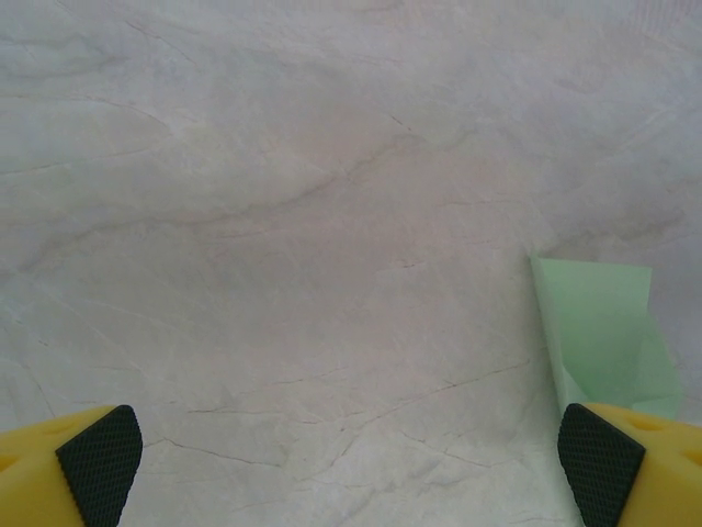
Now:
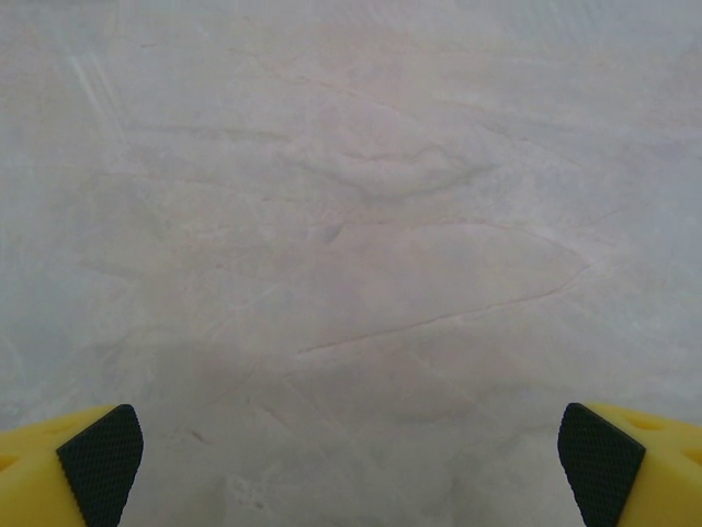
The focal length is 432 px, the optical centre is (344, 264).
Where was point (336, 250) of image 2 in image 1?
out of view
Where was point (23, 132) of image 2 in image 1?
out of view
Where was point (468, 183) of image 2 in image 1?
[100, 70]
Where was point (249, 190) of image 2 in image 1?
out of view
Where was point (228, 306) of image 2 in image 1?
out of view
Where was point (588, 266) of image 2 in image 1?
[172, 134]
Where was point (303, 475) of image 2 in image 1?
out of view
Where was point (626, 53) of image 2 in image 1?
out of view
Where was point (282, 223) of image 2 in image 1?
out of view
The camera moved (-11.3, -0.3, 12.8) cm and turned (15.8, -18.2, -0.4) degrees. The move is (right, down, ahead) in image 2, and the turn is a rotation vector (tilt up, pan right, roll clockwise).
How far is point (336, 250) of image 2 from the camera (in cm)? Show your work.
Match in image 1: out of view, so can't triangulate
Depth ≈ 17.2 cm
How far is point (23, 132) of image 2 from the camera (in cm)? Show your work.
Match in image 1: out of view, so can't triangulate
Depth ≈ 21.0 cm
